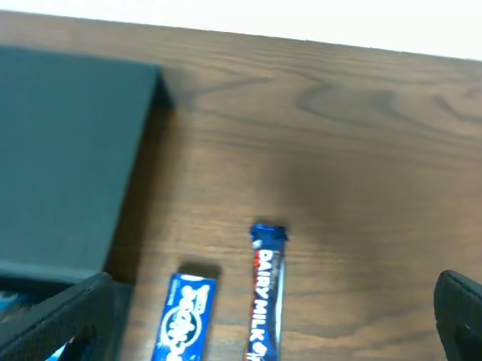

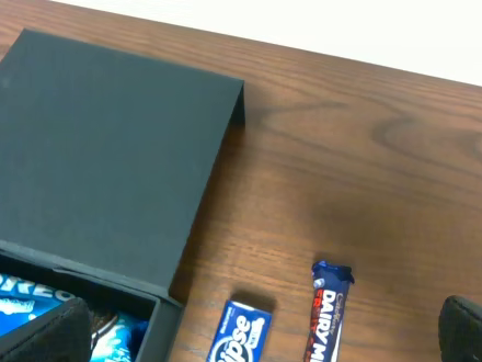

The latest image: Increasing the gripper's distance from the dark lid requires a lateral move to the right.
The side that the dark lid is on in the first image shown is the left.
